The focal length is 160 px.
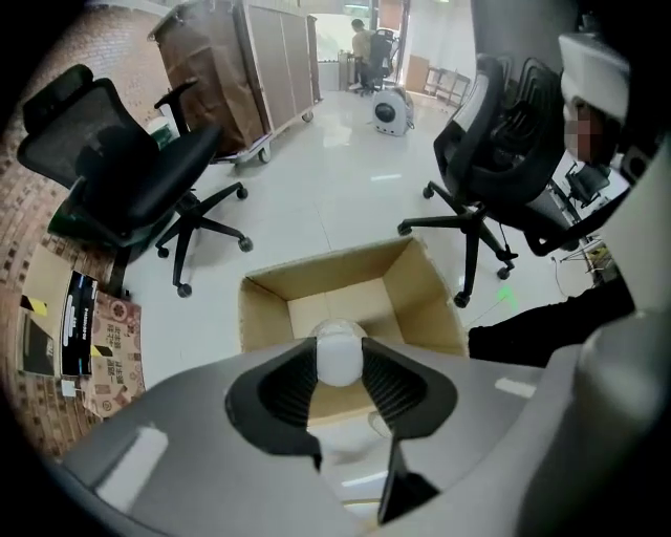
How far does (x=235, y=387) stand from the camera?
47mm

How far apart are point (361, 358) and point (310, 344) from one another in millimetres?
36

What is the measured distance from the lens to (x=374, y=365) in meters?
0.091

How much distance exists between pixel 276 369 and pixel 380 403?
72mm

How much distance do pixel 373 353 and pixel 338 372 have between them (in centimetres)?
3.1

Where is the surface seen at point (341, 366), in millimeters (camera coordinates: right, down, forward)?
(2, 70, 100)

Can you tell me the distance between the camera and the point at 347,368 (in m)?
0.100

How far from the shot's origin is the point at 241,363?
66 mm

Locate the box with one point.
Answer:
(345, 290)

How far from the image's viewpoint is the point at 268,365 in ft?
0.220

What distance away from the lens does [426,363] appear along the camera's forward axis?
6.6 centimetres

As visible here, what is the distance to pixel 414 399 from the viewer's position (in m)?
0.057

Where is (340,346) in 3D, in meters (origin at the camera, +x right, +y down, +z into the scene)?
(0.001, 0.055, 0.101)

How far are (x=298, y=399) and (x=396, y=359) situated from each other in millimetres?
63

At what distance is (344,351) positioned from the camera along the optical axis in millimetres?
100
